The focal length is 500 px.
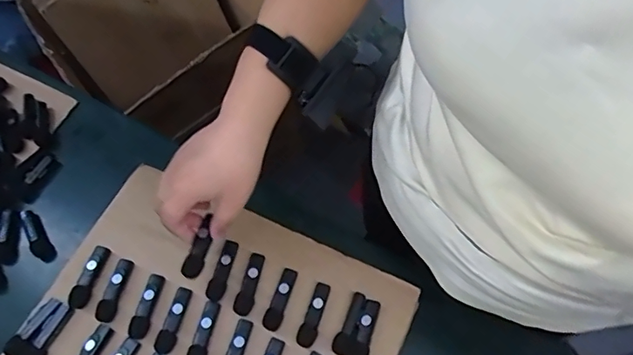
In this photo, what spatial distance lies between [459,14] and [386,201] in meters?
0.302

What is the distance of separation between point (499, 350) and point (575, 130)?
0.502m

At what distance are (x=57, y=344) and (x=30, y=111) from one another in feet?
1.080

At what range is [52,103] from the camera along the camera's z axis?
0.690 meters

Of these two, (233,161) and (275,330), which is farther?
(275,330)

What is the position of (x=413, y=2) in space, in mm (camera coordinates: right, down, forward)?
(52, -94, 268)

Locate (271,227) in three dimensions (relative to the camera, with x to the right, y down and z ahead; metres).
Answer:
(-0.049, 0.055, 0.555)

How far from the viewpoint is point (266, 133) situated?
44.7 centimetres

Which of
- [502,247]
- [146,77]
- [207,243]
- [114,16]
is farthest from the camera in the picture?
[146,77]

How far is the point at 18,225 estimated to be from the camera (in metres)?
0.623

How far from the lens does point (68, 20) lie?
0.916m

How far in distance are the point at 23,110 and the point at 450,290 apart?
59.1cm

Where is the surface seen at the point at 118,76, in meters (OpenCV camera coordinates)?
(-0.405, -0.208, 1.029)

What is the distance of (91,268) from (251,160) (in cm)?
21.8

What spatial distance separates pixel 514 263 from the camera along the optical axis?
0.364 meters

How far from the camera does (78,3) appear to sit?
0.912 meters

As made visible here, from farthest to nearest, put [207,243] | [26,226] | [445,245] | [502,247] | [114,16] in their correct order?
[114,16]
[26,226]
[207,243]
[445,245]
[502,247]

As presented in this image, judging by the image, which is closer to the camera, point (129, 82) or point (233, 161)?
point (233, 161)

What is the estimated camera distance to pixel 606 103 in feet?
0.684

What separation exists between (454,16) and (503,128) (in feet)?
0.218

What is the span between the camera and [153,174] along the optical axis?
572 millimetres

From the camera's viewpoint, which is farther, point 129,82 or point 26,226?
point 129,82

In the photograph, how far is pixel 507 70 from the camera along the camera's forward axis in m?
0.239
